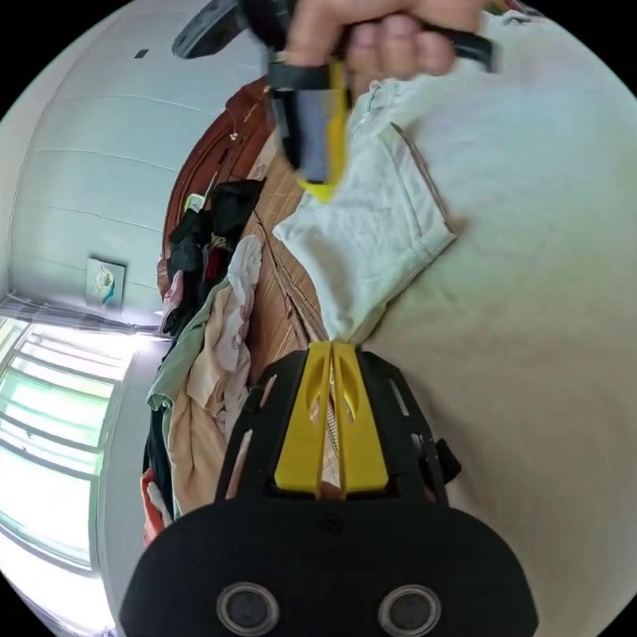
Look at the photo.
The estimated depth of the spot at pixel (148,243) from the camera is 188.0 cm.
The camera is separated from the spot at pixel (223,178) by 164.7 cm.
The spot at pixel (305,251) sits deeper in the scene than the spot at pixel (449,314), by 18.3 cm.
The camera sees the spot at pixel (222,381) at a depth of 37.5 cm.
The z-distance from the camera to the spot at pixel (216,178) is 164.3 cm.
The distance separating the spot at pixel (148,243) and the spot at pixel (216,178) is roughly 97.7 cm.
By my estimate, the spot at pixel (339,277) is 22.9 cm from the camera.
